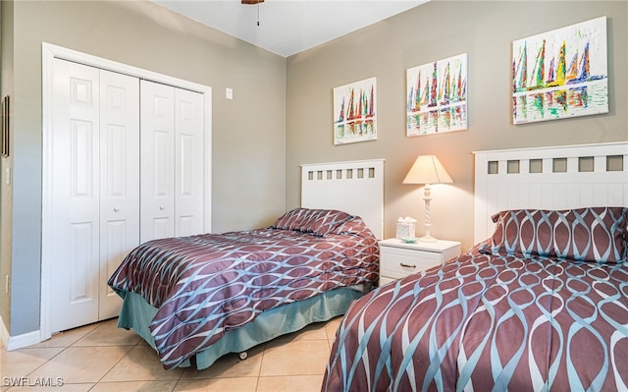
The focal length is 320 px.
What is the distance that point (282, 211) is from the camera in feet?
13.2

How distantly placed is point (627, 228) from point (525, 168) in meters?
0.71

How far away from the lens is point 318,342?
2238 millimetres

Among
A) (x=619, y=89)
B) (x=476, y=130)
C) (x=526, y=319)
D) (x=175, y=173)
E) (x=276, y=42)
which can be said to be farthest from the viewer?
(x=276, y=42)

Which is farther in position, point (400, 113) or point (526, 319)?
point (400, 113)

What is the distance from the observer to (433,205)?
281cm

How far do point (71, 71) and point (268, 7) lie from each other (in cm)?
169

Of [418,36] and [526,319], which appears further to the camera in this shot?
[418,36]

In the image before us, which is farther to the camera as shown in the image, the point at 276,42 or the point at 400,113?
the point at 276,42

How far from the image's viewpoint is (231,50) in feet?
11.5

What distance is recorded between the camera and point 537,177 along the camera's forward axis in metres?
2.26

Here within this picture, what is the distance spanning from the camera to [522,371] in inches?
30.0

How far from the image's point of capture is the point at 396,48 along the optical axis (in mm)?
3021

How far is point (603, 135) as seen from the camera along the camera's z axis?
2.04 m

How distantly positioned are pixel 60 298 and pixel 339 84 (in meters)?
3.12

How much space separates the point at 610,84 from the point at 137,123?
348 cm

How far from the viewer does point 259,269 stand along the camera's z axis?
2020mm

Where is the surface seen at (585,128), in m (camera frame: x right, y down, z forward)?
(1.77, -0.44, 2.10)

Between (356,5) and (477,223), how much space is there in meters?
2.17

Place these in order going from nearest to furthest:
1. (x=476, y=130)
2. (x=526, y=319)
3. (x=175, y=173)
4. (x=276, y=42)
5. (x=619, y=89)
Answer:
(x=526, y=319) → (x=619, y=89) → (x=476, y=130) → (x=175, y=173) → (x=276, y=42)

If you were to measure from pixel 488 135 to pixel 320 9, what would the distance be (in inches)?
73.0

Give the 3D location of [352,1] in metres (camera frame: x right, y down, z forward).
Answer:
(0.34, -1.72, 2.87)

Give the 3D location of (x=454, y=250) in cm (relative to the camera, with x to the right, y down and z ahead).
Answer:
(109, 42, 250)
